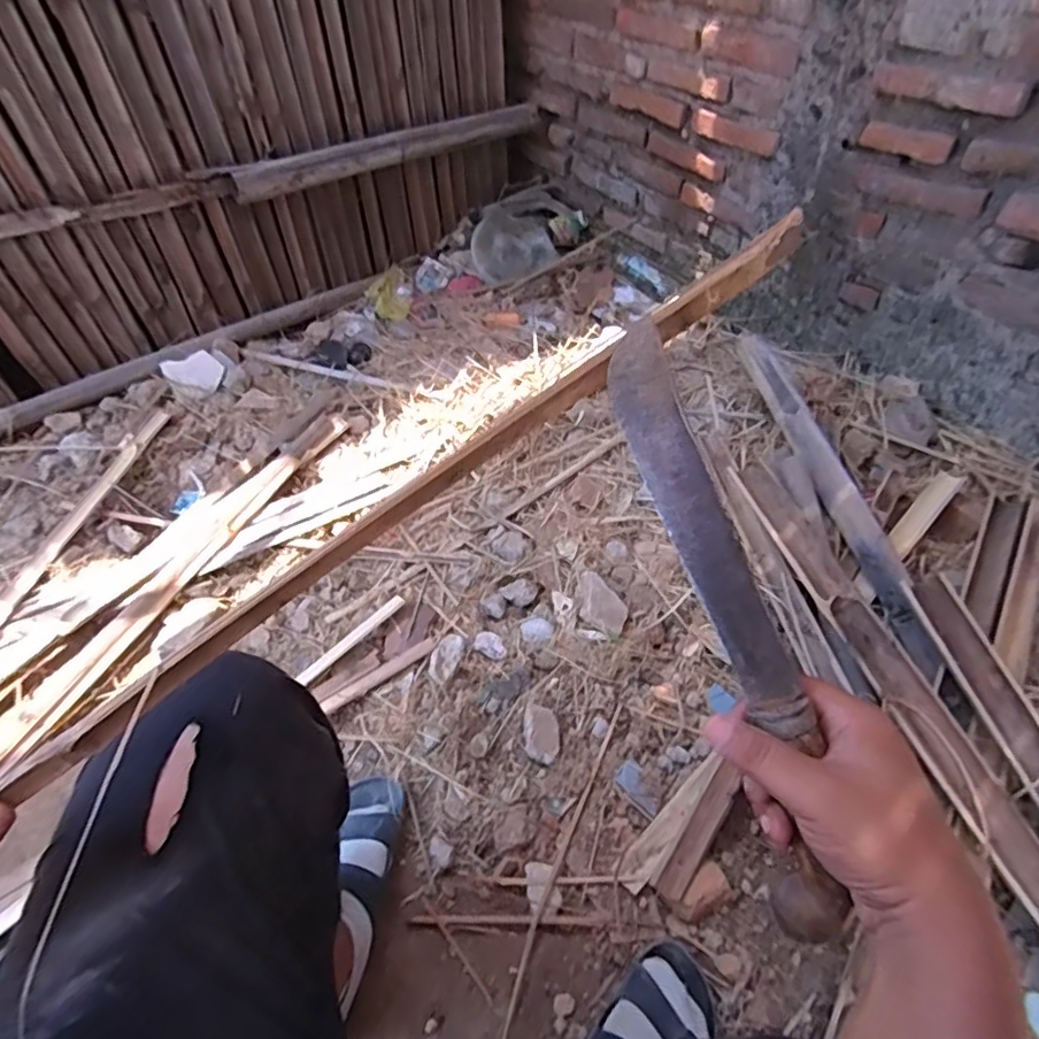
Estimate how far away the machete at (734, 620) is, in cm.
34.0
